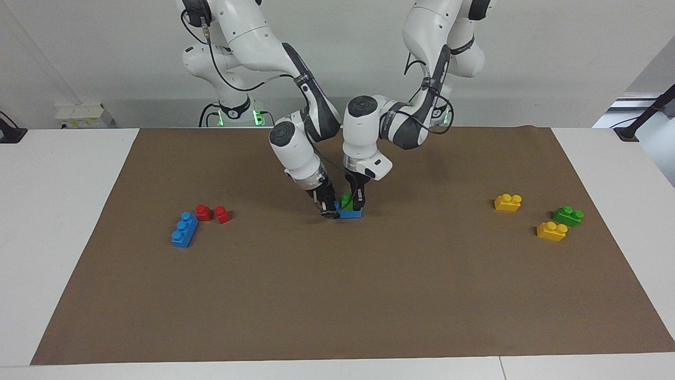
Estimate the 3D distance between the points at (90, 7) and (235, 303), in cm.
150.4
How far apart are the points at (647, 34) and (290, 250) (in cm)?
212.4
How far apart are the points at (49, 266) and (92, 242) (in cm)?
11.1
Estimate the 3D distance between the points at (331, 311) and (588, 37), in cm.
191.8
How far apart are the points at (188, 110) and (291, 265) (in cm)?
145.3
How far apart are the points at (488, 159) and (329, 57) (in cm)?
98.2
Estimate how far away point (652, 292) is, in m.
0.90
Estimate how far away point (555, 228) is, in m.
0.95
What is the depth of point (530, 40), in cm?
167.2
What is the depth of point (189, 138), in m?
1.20
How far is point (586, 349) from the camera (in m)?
0.81
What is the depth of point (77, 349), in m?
0.78
